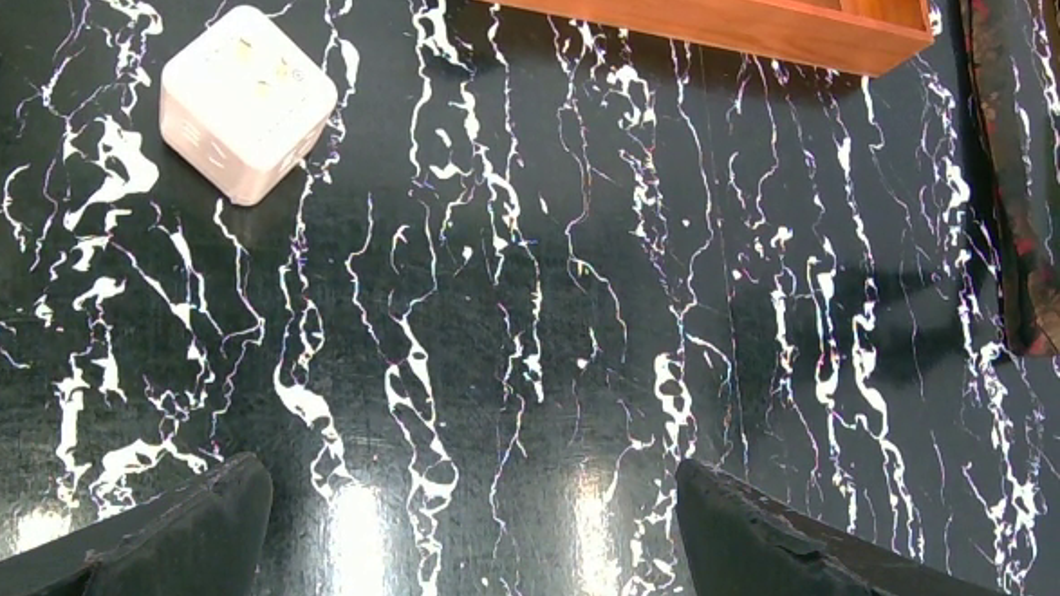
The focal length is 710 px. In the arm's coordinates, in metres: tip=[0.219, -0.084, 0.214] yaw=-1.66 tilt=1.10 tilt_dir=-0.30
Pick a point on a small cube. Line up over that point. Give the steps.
Small cube: pixel (248, 102)
Where the gripper would land: (318, 489)
Offset right in the picture ≈ -0.048 m
Offset up in the picture ≈ 0.157 m
Picture right, in the arm's axes = (cos(yaw), sin(yaw)) = (cos(-1.66), sin(-1.66)) = (-0.089, -0.996)
Picture up, in the arm's axes = (-sin(yaw), cos(yaw)) = (0.996, -0.089)
Move = offset right × picture right + offset up × picture up = -0.048 × (-0.089, -0.996) + 0.157 × (0.996, -0.089) = (0.161, 0.034) m
New position = tip + move = (0.219, -0.084) + (0.161, 0.034) = (0.380, -0.050) m
Length of the move = √(0.161² + 0.034²) = 0.165 m
Lined up to begin with (within 0.02 m)? 0.165 ≥ 0.02, so no
